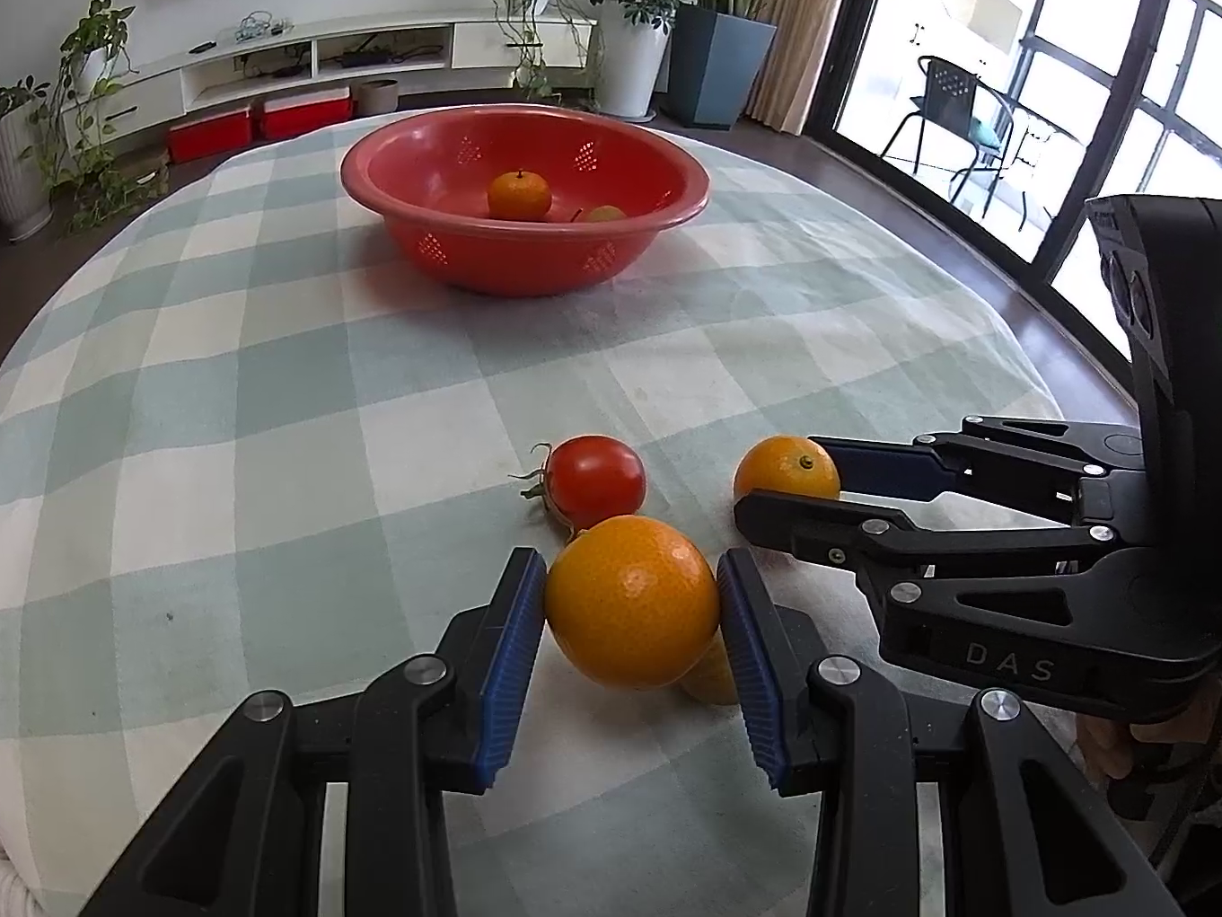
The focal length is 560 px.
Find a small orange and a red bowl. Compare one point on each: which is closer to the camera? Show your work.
Small orange: pixel (629, 600), depth: about 10.3 cm
Red bowl: pixel (425, 170), depth: about 29.8 cm
Compare the depths: 10.3 < 29.8
Closer: small orange
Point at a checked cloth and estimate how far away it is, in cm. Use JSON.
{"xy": [241, 458], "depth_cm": 16.9}
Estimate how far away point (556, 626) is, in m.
0.11
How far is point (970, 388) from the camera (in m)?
0.28
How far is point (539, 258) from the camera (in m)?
0.23
